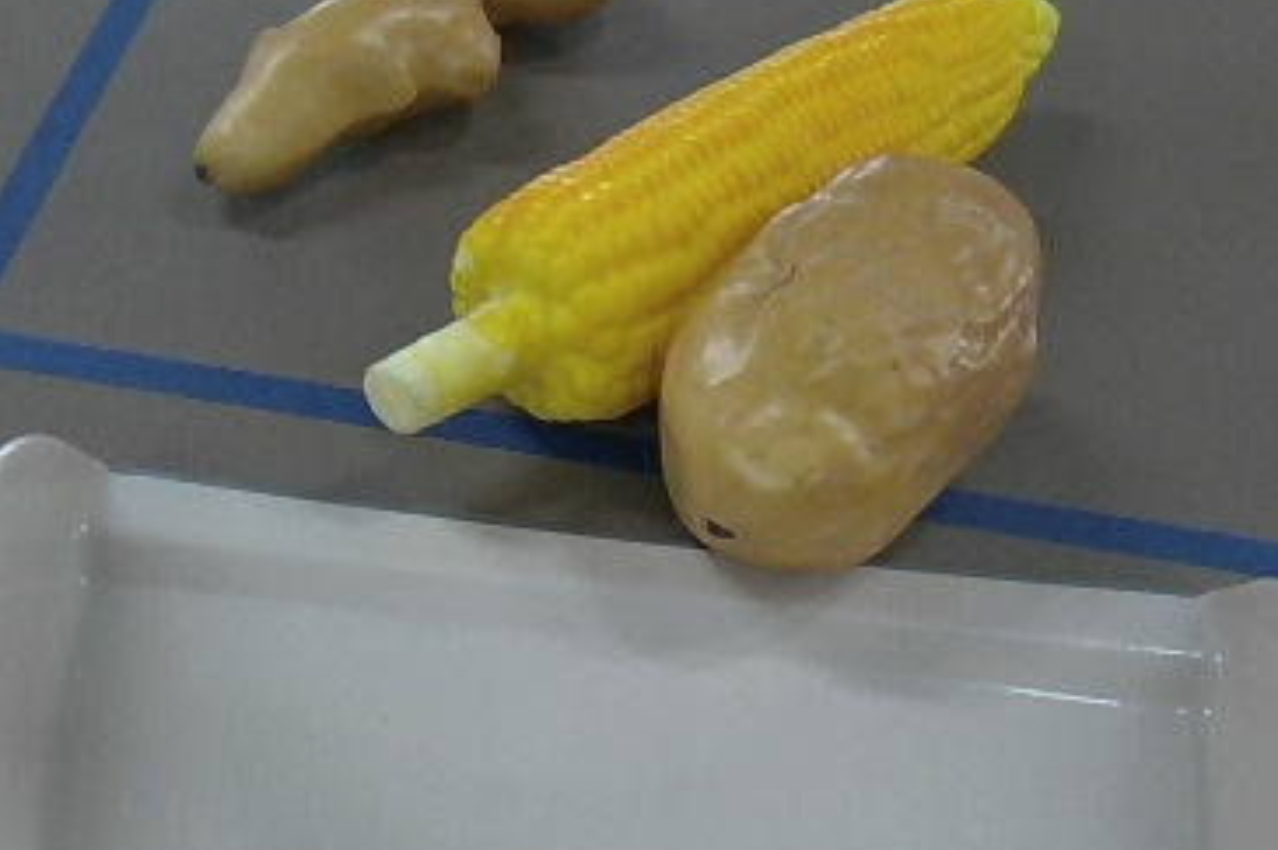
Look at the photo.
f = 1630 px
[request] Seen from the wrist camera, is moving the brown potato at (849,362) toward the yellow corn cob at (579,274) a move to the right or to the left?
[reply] left
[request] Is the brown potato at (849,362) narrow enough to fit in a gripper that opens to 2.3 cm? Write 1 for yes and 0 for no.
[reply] 0
